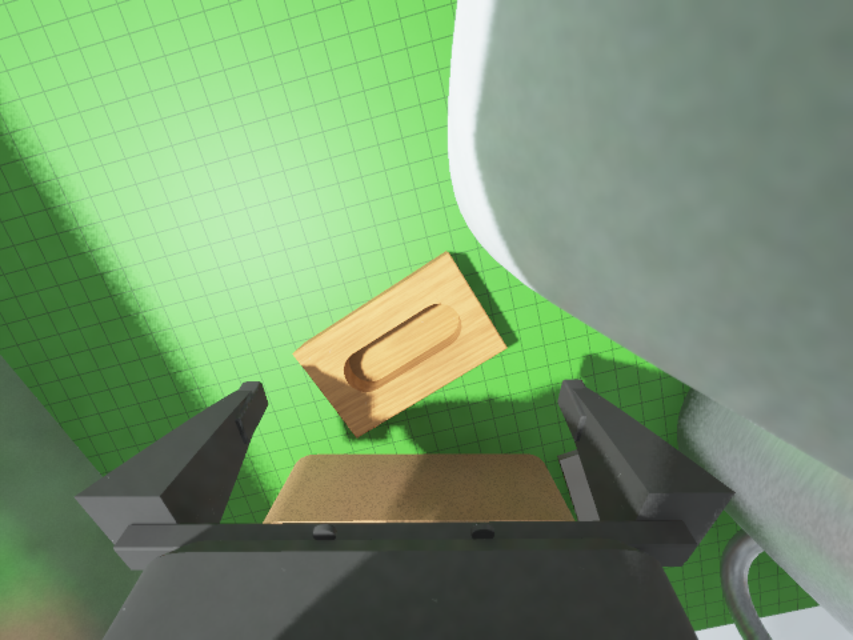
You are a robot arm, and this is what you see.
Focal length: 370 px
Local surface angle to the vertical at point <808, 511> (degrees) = 1
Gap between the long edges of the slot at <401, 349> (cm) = 1.9
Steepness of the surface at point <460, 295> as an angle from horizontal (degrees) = 0
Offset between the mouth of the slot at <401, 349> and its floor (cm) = 1.2
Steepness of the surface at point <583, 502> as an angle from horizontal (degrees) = 0
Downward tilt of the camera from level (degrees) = 77
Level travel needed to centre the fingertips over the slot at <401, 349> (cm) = 1.0
